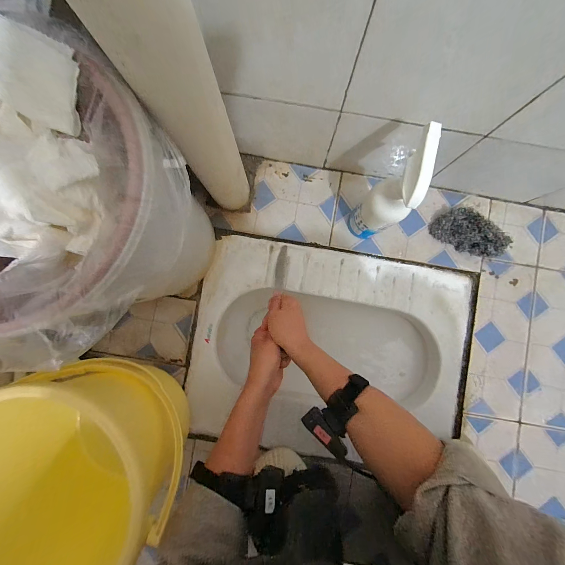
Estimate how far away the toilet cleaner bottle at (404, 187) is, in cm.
39.9
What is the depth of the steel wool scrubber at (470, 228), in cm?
48.4
